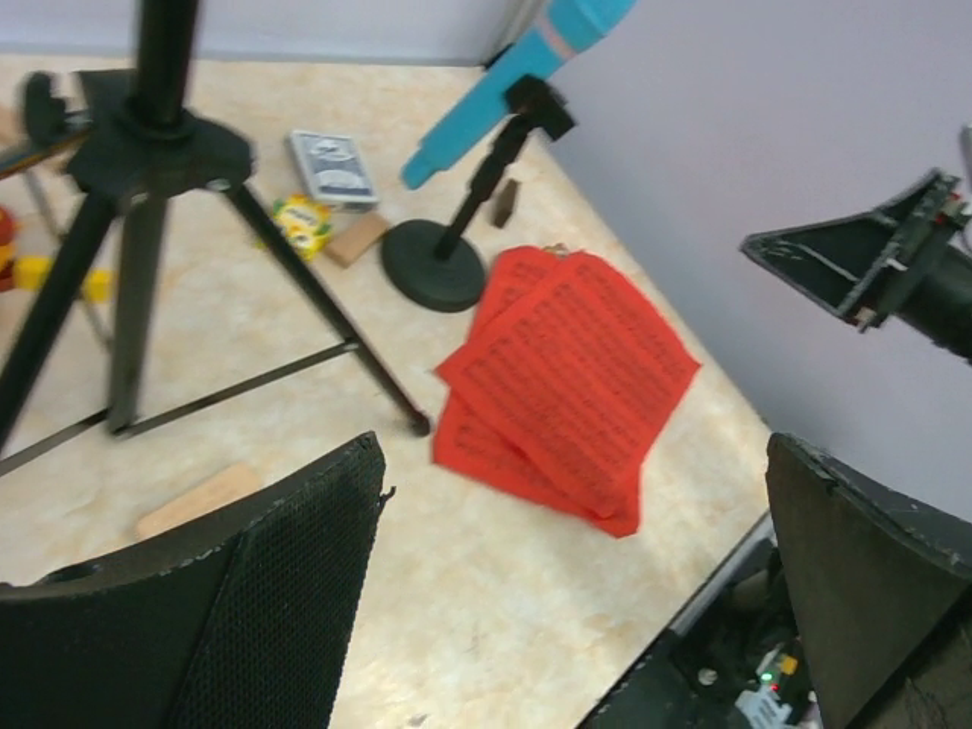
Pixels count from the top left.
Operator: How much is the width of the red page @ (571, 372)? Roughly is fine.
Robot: 20 cm.
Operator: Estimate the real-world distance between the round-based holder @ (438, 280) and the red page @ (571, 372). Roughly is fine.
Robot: 16 cm.
